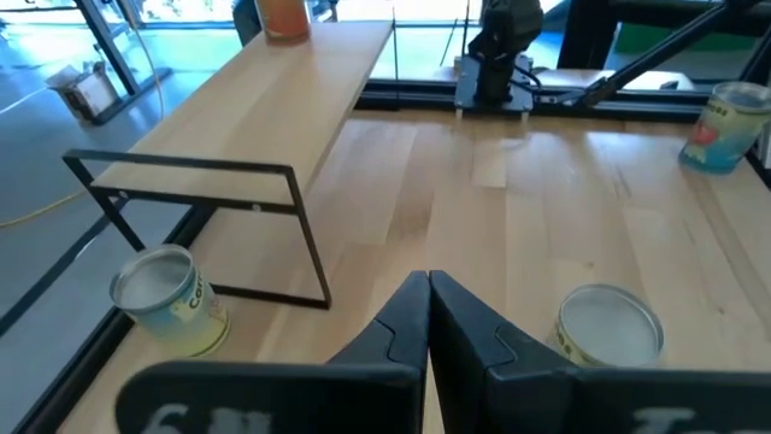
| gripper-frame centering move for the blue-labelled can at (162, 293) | 20 centimetres left / 12 centimetres down. |
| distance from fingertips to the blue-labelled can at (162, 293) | 30 centimetres. |
